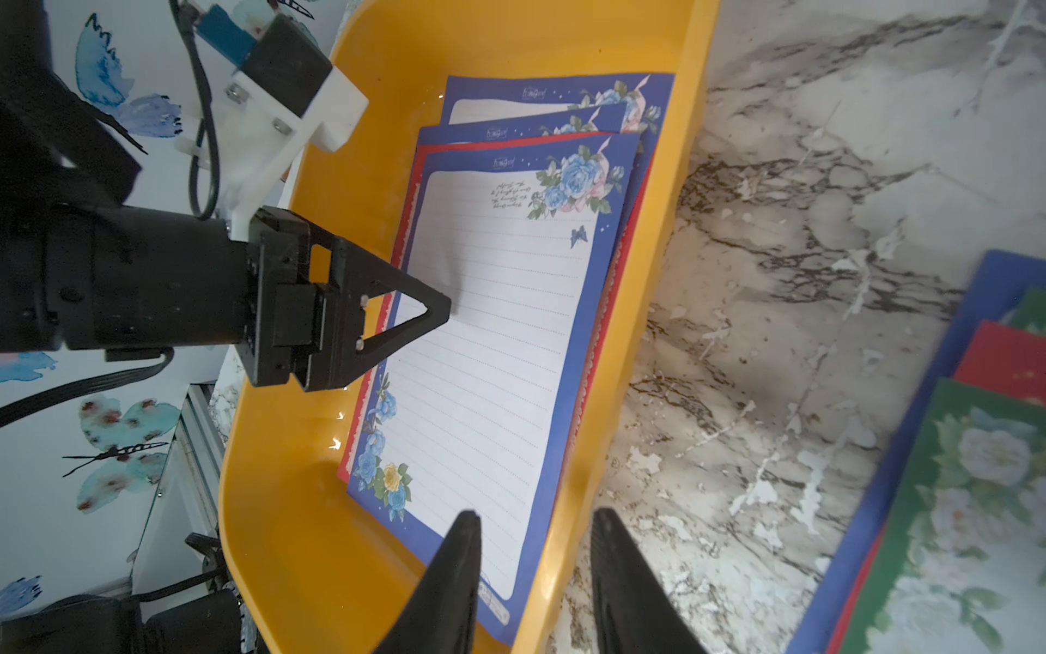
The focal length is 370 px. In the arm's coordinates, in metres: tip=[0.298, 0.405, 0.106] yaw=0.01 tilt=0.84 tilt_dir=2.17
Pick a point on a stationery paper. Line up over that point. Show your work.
Stationery paper: at (463, 416)
Spot straight below the gripper: (570, 511)
Gap right in the picture ≈ -0.100 m
Gap up in the picture ≈ 0.024 m
Picture right, in the arm's axes = (cos(yaw), sin(yaw)) = (cos(0.01), sin(0.01)) = (1.000, 0.010)
Picture up, in the arm's axes = (-sin(yaw), cos(yaw)) = (-0.010, 1.000)
Move = gap right × picture right + gap up × picture up = -0.100 × (1.000, 0.010) + 0.024 × (-0.010, 1.000) = (-0.100, 0.023) m
New position = tip + move = (0.298, 0.405) + (-0.100, 0.023) = (0.198, 0.428) m
Length of the move = √((-0.100)² + 0.023²) = 0.103 m
Lined up to begin with (within 0.02 m)? 0.103 ≥ 0.02, so no
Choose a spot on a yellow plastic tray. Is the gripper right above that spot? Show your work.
Yellow plastic tray: at (324, 573)
Spot straight below the gripper: (570, 511)
Gap right in the picture ≈ -0.193 m
Gap up in the picture ≈ -0.069 m
Picture right, in the arm's axes = (cos(yaw), sin(yaw)) = (cos(0.01), sin(0.01)) = (1.000, 0.010)
Picture up, in the arm's axes = (-sin(yaw), cos(yaw)) = (-0.010, 1.000)
Move = gap right × picture right + gap up × picture up = -0.193 × (1.000, 0.010) + (-0.069) × (-0.010, 1.000) = (-0.192, -0.071) m
New position = tip + move = (0.298, 0.405) + (-0.192, -0.071) = (0.106, 0.334) m
Length of the move = √((-0.192)² + (-0.071)²) = 0.205 m
Lined up (within 0.02 m)? 0.205 ≥ 0.02, so no
